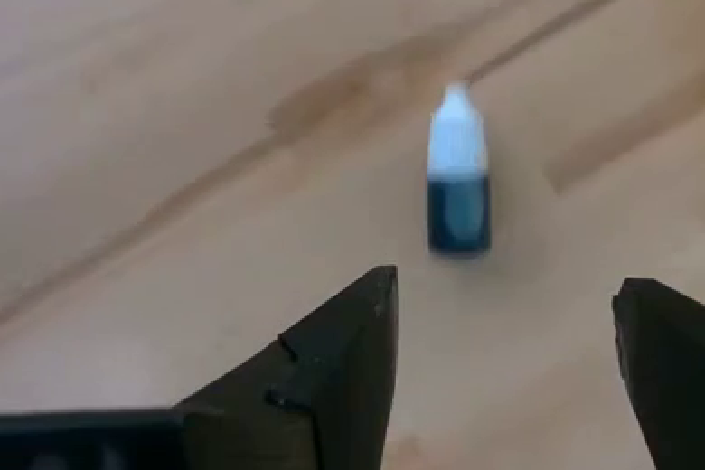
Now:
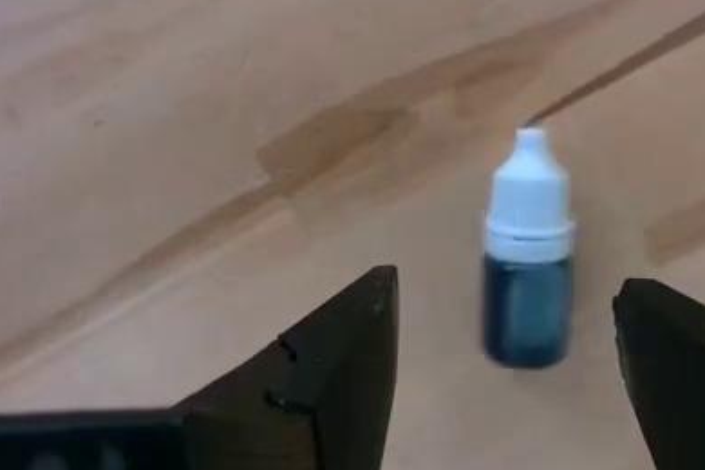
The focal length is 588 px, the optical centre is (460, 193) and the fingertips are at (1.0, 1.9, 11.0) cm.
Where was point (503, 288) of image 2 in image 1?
[441, 202]
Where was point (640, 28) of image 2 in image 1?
[526, 21]
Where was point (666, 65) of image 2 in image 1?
[546, 47]
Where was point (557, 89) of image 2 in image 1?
[472, 64]
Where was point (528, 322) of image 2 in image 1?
[460, 222]
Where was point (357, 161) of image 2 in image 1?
[338, 116]
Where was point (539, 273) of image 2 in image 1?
[466, 188]
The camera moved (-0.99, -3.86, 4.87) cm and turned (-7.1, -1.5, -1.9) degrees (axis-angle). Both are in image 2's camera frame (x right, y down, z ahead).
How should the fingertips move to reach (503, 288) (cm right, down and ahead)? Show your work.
In image 1: (441, 202)
Lens distortion: small
With the camera's turn undone = (441, 202) rotated by (7.1, 1.5, 1.9) degrees = (457, 129)
Parallax in y = 129 − 288 = -159 px
Pixels from centre = 129 − 193 = -64 px
Depth = (focal length × move down − pixels from centre × move ahead) / parallax = (588 × (-3.86) − (-64) × 4.87) / (-159) = (-2269.68 − (-311.68)) / (-159) = -1958 / (-159) = 12.3 cm
Right of the camera = (x − centre x) × depth / focal length = (503 − 460) × 12.3 / 588 = 0.9 cm
Down from the camera = (y − centre y) × depth / focal length = (288 − 193) × 12.3 / 588 = 2.0 cm
Offset = (right, down, depth) − fingertips = (0.9, 2.0, 12.3) − (1.0, 1.9, 11.0) = (-0.1, 0.1, 1.3) cm
Between the fingers? maybe
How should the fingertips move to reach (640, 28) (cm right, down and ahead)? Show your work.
In image 1: (526, 21)
Lens distortion: small
With the camera's turn undone = (526, 21) rotated by (7.1, 1.5, 1.9) degrees = (552, -60)
Parallax in x = 552 − 640 = -88 px
Pixels from centre = 552 − 460 = 92 px
Depth = (focal length × move right − pixels from centre × move ahead) / parallax = (588 × (-0.99) − 92 × 4.87) / (-88) = (-582.12 − 448.04) / (-88) = -1030.16 / (-88) = 11.7 cm
Right of the camera = (x − centre x) × depth / focal length = (640 − 460) × 11.7 / 588 = 3.6 cm
Down from the camera = (y − centre y) × depth / focal length = (28 − 193) × 11.7 / 588 = -3.3 cm
Offset = (right, down, depth) − fingertips = (3.6, -3.3, 11.7) − (1.0, 1.9, 11.0) = (2.6, -5.2, 0.7) cm
Between the fingers? no
